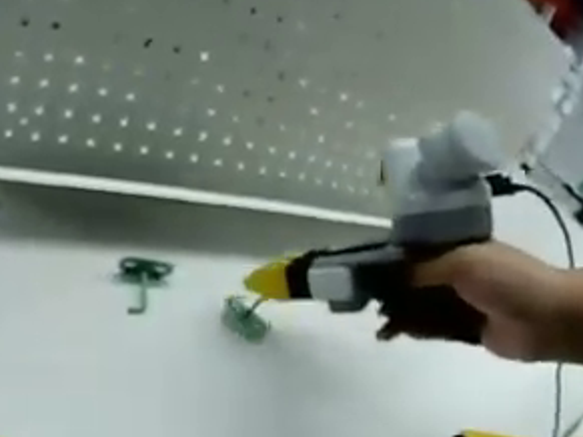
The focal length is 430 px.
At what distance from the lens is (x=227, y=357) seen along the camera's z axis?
11.96 inches

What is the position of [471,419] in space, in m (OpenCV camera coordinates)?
(0.189, 0.197, 0.369)

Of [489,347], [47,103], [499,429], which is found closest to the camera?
[489,347]

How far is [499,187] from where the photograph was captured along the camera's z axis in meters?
0.255

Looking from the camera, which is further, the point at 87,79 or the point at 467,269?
the point at 87,79

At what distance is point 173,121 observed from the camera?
0.373 metres

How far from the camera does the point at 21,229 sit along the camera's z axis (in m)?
0.300

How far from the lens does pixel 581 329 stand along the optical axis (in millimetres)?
207

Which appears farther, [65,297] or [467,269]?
[65,297]

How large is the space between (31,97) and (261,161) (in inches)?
9.41

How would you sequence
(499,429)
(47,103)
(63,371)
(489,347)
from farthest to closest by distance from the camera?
1. (499,429)
2. (47,103)
3. (489,347)
4. (63,371)

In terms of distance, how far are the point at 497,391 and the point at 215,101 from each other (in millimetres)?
438

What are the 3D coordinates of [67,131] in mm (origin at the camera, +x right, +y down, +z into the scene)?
(-195, -80, 334)

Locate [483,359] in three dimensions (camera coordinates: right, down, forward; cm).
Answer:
(23.9, 16.5, 46.1)

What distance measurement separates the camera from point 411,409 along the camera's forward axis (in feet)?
1.132

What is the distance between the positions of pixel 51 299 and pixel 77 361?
0.055 meters

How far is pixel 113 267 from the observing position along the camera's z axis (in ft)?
1.048

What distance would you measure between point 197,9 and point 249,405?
1.013 ft

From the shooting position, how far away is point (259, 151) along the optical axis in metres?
0.435

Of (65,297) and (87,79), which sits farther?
(87,79)

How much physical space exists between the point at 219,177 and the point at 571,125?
5502 millimetres

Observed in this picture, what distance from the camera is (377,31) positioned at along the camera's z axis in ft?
1.281

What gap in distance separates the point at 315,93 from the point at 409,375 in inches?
11.40
